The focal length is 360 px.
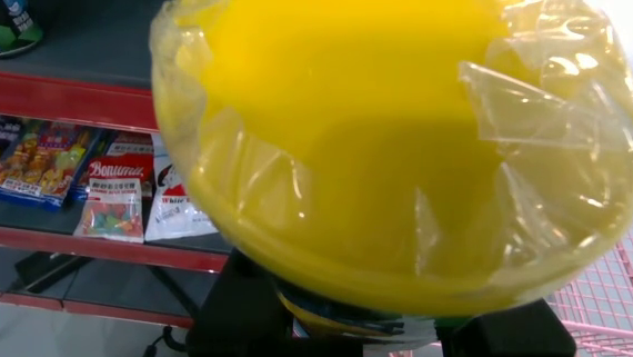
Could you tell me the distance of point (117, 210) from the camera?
69.6cm

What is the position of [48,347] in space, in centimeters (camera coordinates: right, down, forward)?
(-75.4, 47.5, 104.3)

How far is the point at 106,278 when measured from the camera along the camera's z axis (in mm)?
1051

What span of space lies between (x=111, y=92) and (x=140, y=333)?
956 mm

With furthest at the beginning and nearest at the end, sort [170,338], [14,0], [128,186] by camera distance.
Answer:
[170,338]
[128,186]
[14,0]

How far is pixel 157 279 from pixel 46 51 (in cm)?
83.9

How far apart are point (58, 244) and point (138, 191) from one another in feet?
0.596

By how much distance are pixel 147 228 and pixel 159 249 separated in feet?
0.152

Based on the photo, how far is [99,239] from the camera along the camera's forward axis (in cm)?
68.8

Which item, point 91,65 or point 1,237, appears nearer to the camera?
point 91,65

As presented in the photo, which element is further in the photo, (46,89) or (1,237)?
(1,237)

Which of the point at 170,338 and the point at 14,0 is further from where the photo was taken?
the point at 170,338

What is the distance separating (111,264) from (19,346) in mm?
329

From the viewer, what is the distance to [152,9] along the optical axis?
38.6cm

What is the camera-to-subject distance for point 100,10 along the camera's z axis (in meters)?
0.384

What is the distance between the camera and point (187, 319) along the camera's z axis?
101.3 centimetres

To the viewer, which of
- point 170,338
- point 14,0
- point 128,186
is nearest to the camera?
point 14,0

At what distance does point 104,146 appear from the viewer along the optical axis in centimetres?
76.8

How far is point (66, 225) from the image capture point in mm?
698

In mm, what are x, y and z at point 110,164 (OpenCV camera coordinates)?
(-404, -28, 726)

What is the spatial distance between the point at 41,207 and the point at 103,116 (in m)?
0.510

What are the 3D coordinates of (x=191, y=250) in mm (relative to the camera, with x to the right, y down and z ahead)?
(-233, 136, 684)

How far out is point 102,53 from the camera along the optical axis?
1.133ft
